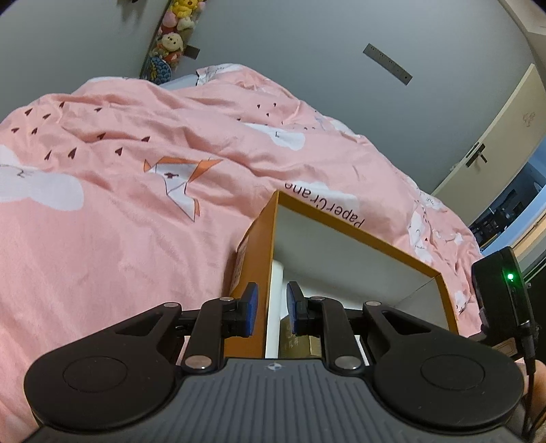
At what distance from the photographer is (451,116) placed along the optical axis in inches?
60.07

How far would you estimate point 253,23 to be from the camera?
4.508ft

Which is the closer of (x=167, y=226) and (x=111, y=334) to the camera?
(x=111, y=334)

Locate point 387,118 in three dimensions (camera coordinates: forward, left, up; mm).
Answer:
(1687, -871, 831)

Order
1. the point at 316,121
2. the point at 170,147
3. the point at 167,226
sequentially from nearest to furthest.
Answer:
the point at 167,226
the point at 170,147
the point at 316,121

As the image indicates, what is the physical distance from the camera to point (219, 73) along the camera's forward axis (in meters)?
0.721

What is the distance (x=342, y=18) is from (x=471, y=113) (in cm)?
128.0

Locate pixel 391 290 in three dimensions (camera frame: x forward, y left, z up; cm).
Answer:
(37.1, -19.0, -10.5)

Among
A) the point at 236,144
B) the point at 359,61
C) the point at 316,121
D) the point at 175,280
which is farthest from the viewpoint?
the point at 359,61

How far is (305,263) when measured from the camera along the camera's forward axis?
0.331m

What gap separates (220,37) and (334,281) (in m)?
1.907

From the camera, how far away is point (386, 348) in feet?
0.214

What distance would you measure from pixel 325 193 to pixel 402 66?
5.626 feet

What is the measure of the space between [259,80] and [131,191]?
74.4cm

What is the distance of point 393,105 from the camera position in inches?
63.81

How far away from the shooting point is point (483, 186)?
66.22 inches

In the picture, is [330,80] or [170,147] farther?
[330,80]

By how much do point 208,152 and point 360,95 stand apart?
1695mm

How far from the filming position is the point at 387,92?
157.1cm

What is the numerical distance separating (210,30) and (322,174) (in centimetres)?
174.2

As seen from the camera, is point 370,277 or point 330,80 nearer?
point 370,277

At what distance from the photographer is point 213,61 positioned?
159.2 cm

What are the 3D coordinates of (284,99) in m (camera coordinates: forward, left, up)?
(0.736, -0.033, 0.402)
